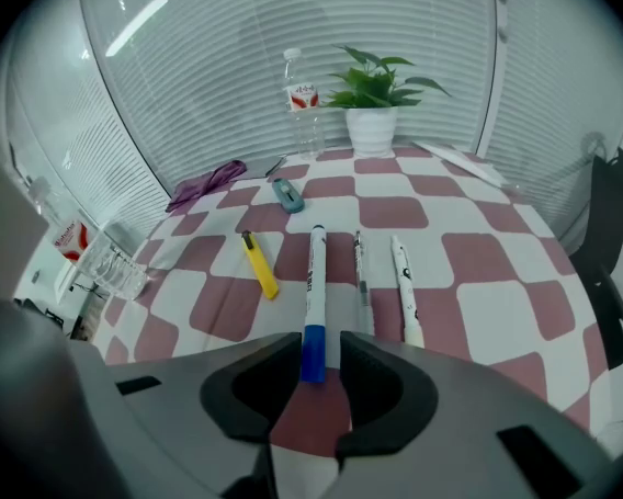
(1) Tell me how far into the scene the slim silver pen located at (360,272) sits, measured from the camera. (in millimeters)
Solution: Depth: 144 mm.
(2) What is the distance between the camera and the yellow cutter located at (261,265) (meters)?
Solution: The depth is 0.17 m.
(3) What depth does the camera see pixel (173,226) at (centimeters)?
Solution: Roughly 31 cm.
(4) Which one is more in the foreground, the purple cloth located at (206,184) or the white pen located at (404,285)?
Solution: Should be the white pen.
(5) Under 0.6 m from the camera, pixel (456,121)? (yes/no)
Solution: Yes.
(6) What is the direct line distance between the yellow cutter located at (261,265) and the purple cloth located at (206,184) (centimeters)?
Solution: Somewhere around 33 cm.
